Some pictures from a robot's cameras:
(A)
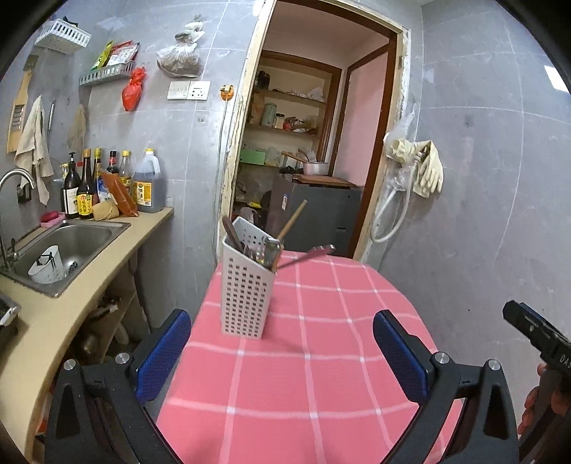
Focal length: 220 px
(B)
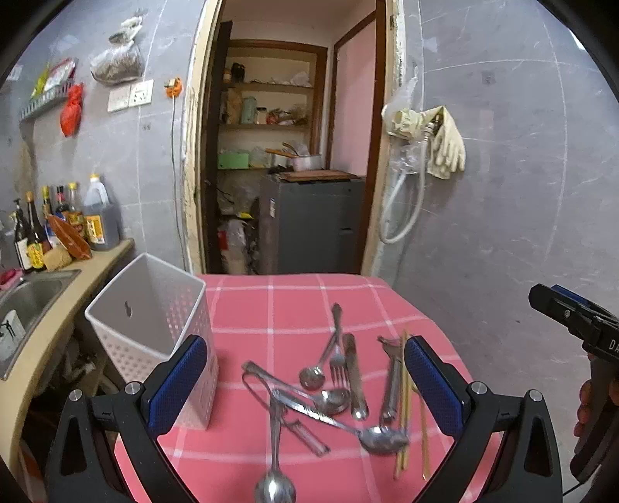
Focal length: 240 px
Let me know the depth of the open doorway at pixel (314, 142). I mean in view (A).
Approx. 81.0 in
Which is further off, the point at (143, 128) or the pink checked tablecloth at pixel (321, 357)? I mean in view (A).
The point at (143, 128)
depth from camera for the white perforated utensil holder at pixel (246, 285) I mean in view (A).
Approx. 11.6 in
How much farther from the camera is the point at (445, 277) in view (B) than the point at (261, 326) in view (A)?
16.1 in
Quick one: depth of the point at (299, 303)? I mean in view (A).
Approx. 17.9 in
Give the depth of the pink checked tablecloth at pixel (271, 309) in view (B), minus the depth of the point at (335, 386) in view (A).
5.5 in
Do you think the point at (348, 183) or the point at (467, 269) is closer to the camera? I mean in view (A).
The point at (467, 269)
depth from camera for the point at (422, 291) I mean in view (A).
Approx. 31.6 in
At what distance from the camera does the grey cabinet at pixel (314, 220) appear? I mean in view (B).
Approx. 48.3 in
